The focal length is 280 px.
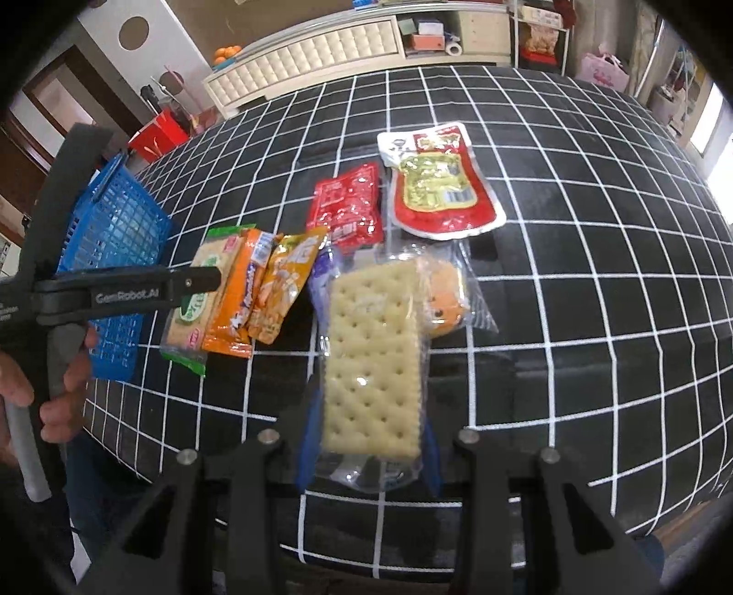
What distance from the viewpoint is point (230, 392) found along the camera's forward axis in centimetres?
20.0

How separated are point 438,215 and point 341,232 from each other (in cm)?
7.6

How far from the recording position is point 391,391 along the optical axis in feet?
0.32

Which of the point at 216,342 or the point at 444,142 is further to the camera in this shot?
the point at 444,142

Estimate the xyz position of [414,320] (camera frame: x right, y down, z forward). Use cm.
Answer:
(1.8, 0.3, 10.3)

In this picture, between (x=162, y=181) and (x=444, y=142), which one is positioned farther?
(x=162, y=181)

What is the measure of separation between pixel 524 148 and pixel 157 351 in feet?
1.43

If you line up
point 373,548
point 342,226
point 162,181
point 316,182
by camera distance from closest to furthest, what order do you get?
point 373,548
point 342,226
point 316,182
point 162,181

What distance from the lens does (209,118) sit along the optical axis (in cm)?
147.0

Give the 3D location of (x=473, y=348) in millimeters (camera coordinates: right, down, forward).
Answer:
(67, 24, 169)

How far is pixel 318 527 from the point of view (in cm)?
14.7

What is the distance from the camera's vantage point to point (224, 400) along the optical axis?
199 millimetres

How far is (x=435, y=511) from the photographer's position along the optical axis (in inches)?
5.39

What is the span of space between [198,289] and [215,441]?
12.7cm

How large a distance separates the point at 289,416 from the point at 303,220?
0.647ft

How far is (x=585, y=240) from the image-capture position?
0.559ft

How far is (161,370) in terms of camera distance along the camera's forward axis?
0.23 m
